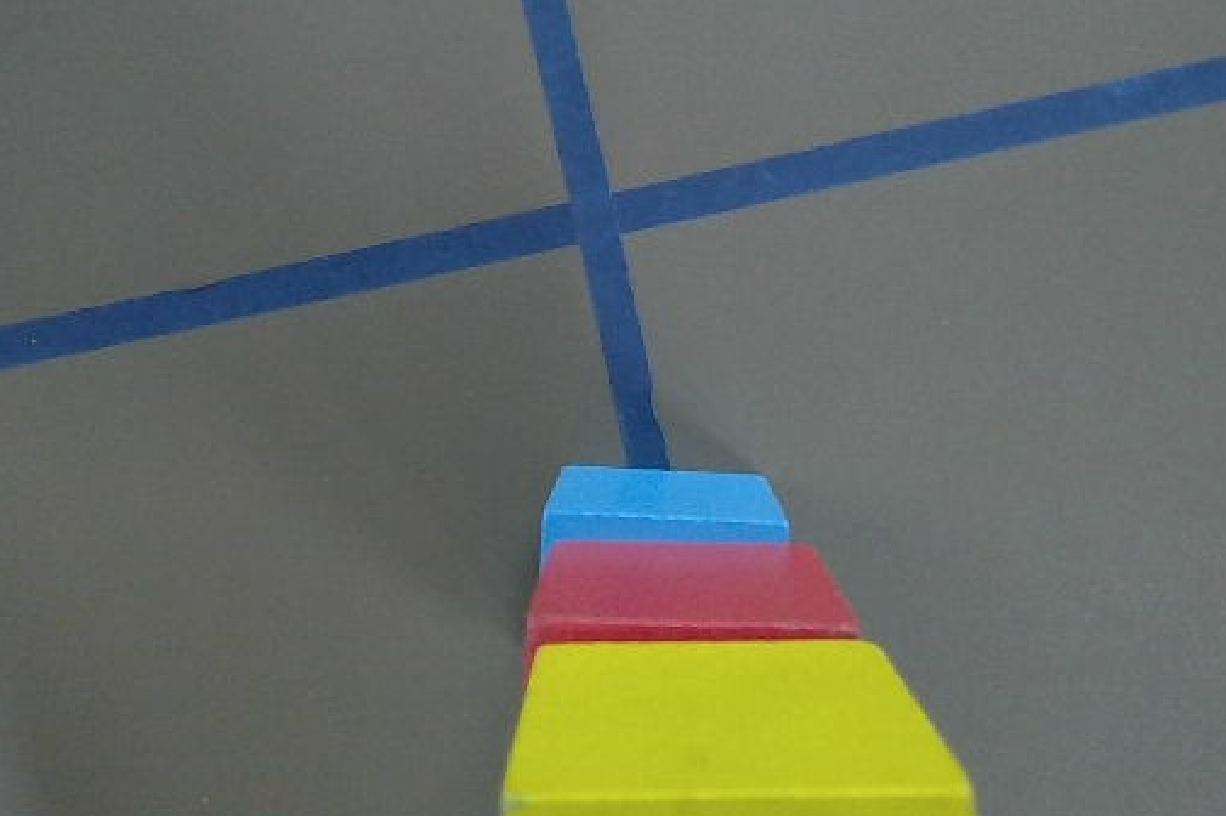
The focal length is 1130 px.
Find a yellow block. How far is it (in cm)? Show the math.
Location: (673, 766)
Edges: (511, 763), (957, 763)
Apparent size = 957 - 511 = 446 px
True size: about 5.2 cm
Depth = focal length * true size / apparent size = 1130 * 5.2 / 446 = 13.2 cm
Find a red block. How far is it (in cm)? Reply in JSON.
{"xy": [603, 591], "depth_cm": 18.9}
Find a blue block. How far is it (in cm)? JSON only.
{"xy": [598, 501], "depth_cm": 23.0}
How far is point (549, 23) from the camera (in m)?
0.264
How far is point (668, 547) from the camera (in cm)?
21.3
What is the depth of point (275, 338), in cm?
26.8
